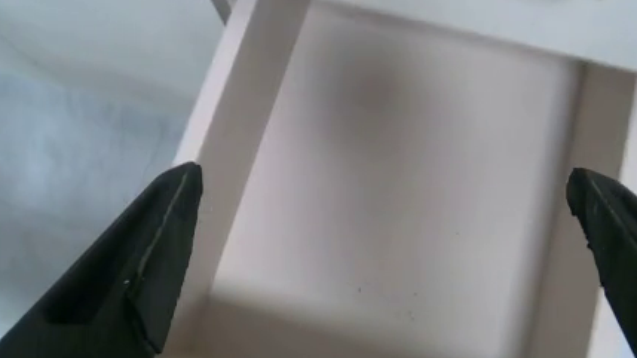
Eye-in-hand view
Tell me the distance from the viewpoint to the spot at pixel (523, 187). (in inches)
about 18.1 in
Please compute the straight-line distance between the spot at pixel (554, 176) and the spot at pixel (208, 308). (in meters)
about 0.360 m
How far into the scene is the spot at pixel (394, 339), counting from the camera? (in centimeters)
about 45.6 cm
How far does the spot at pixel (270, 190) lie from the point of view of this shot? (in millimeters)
about 485 mm
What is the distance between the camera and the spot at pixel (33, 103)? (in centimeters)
about 94.8 cm
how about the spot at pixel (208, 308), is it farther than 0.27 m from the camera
yes
